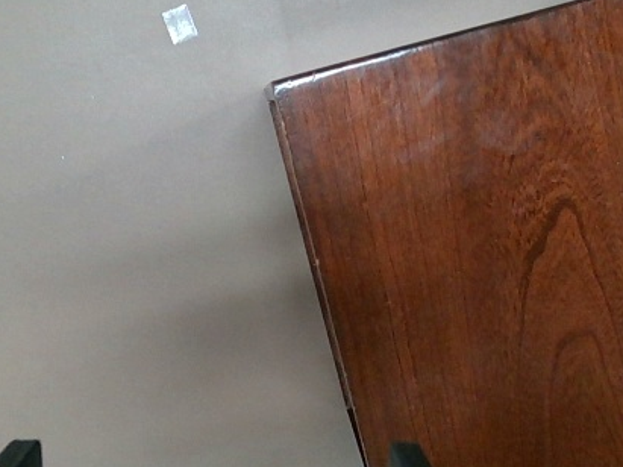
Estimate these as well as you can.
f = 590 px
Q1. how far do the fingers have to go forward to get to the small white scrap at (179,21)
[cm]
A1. 37.7 centimetres

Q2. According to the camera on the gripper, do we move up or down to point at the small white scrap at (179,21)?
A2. up

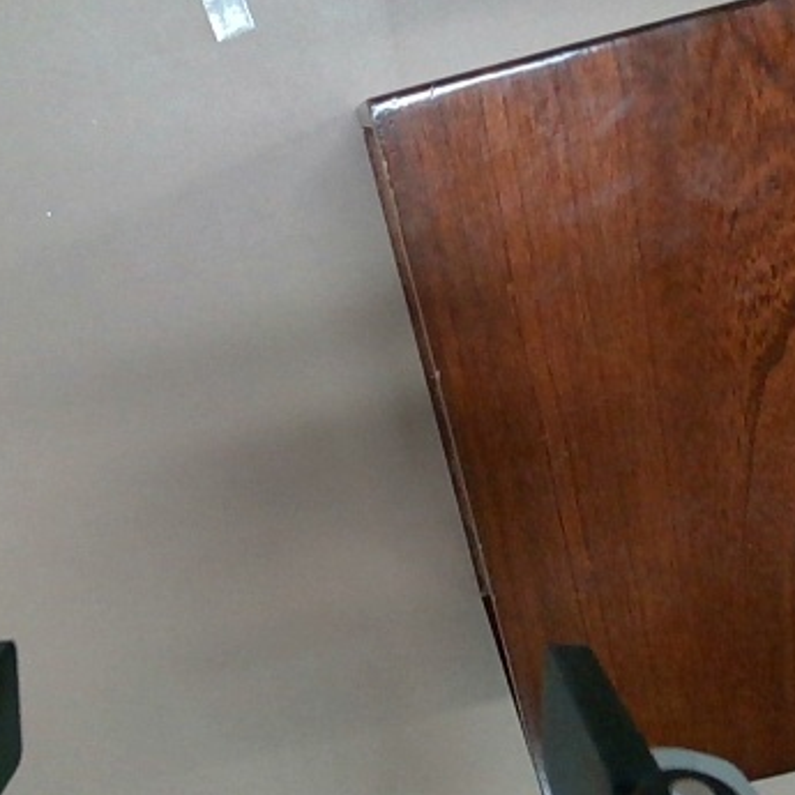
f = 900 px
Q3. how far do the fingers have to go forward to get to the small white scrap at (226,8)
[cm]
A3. 37.5 centimetres

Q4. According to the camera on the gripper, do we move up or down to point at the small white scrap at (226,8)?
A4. up

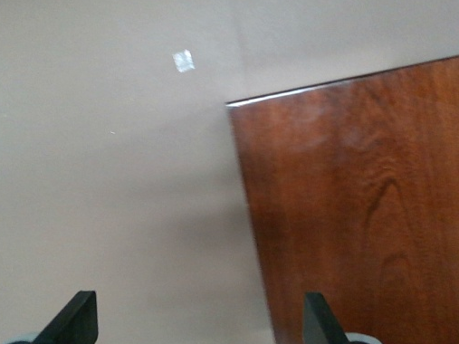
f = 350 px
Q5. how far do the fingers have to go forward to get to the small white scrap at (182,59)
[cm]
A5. 39.9 centimetres

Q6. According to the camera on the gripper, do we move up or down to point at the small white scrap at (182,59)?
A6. up

